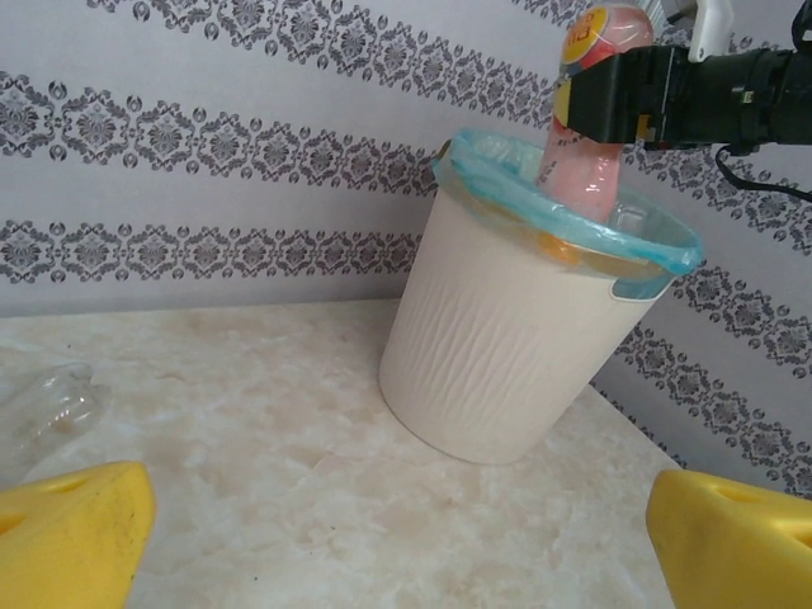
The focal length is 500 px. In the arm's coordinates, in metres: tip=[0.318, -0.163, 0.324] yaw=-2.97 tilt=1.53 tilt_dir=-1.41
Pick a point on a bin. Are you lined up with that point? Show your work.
Bin: pixel (508, 368)
Going straight down, the gripper lands: below the picture
Offset right in the picture ~ 0.163 m
Offset up in the picture ~ 0.327 m
Picture right, in the arm's axes = (cos(yaw), sin(yaw)) = (cos(-2.97), sin(-2.97)) = (-0.985, -0.171)
Picture up, in the arm's axes = (-sin(yaw), cos(yaw)) = (0.171, -0.985)
Move = offset right * picture right + offset up * picture up = 0.163 * (-0.985, -0.171) + 0.327 * (0.171, -0.985) = (-0.105, -0.350) m
Goal = tip + move = (0.318, -0.163) + (-0.105, -0.350) = (0.213, -0.513) m
Distance to move = sqrt((-0.105)**2 + (-0.350)**2) = 0.365 m
Lined up (within 0.02 m)? 0.365 >= 0.02, so no
